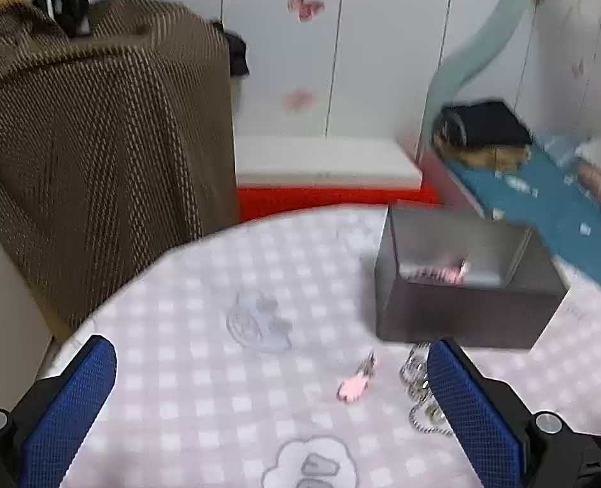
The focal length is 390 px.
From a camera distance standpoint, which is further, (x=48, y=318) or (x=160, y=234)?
(x=48, y=318)

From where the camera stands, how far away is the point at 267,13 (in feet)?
3.699

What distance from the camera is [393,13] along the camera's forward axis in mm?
1152

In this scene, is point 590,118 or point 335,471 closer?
point 335,471

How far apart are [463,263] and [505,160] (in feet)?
3.456

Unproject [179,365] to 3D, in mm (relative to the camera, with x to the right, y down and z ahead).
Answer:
(-84, 87, 258)

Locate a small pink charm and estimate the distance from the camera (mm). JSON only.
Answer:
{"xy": [356, 381], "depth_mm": 255}

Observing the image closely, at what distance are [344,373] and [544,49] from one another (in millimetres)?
1621

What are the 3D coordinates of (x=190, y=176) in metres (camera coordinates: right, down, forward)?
(-0.186, -0.114, 0.640)

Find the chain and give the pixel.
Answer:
(418, 387)

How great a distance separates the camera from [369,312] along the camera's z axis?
31.4 centimetres

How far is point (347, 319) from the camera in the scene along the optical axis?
1.005 feet

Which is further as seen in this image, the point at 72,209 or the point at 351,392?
the point at 72,209

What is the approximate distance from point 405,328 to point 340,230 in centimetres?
15.1

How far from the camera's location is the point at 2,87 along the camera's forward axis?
1.655 feet

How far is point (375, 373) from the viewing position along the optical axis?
0.266 meters

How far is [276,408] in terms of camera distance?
239 mm

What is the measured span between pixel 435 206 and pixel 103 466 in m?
1.201

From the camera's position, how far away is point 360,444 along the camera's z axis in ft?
0.727

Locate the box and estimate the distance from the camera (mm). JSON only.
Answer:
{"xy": [456, 285], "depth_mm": 247}
